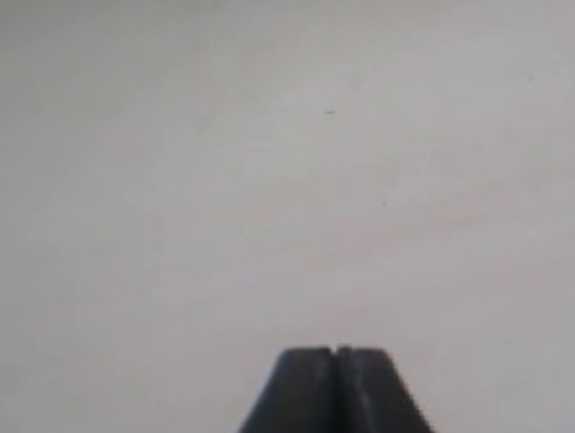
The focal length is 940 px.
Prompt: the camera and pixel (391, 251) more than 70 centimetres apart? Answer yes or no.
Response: no

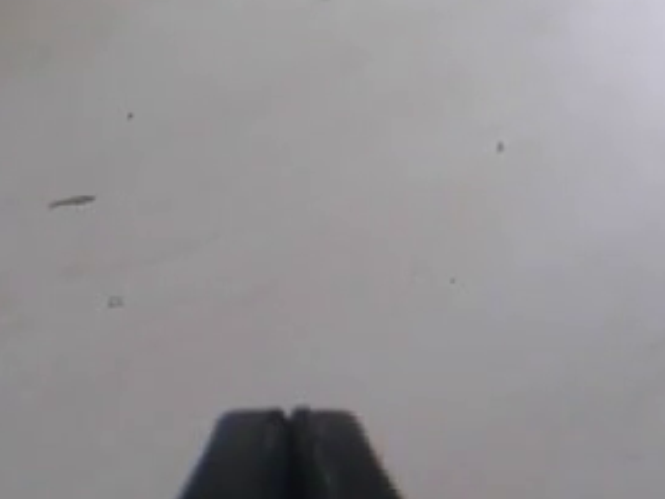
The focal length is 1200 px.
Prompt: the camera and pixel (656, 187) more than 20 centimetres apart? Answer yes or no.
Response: yes

